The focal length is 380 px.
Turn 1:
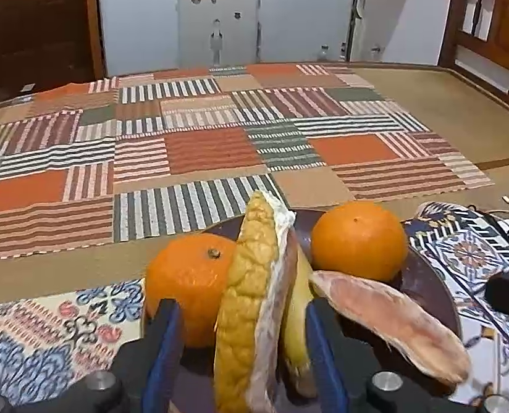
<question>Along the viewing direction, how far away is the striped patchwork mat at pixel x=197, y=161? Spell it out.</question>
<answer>Twenty-nine inches.</answer>
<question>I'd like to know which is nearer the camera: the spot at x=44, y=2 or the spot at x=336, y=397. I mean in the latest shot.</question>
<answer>The spot at x=336, y=397.</answer>
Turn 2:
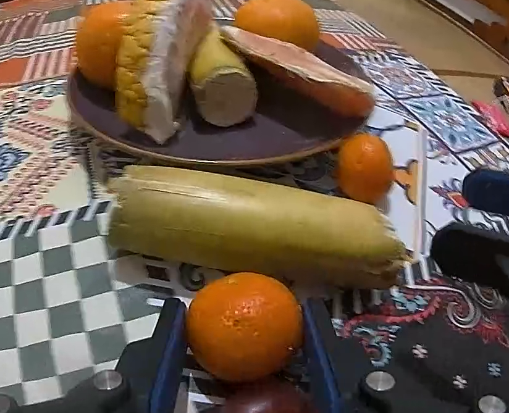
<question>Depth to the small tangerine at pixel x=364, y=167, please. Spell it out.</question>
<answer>Seven inches.</answer>
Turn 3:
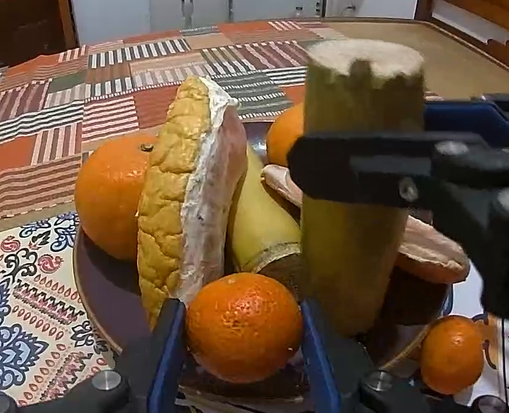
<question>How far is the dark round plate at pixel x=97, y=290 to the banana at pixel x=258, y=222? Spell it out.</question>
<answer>Three inches.</answer>
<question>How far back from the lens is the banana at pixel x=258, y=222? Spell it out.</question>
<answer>Six inches.</answer>
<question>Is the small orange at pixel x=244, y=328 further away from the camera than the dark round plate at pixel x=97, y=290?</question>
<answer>No.</answer>
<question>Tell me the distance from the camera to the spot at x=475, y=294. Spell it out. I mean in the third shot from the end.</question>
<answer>Ten inches.</answer>
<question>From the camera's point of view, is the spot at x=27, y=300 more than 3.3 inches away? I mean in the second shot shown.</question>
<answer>Yes.</answer>
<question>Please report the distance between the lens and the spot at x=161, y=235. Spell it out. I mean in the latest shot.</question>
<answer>Five inches.</answer>
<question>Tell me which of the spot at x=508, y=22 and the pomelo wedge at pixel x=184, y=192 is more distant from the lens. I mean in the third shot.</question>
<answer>The spot at x=508, y=22.</answer>
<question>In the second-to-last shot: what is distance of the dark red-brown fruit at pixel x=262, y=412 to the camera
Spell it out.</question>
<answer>Four inches.</answer>
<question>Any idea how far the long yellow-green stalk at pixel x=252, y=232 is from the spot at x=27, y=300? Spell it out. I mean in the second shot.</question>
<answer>Four inches.</answer>
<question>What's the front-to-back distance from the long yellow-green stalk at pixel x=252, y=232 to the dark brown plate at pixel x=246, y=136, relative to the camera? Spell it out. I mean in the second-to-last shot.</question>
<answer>Three inches.</answer>
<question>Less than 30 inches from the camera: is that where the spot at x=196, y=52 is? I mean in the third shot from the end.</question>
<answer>No.</answer>
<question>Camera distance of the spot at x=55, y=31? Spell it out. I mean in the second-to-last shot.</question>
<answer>Twenty-nine inches.</answer>
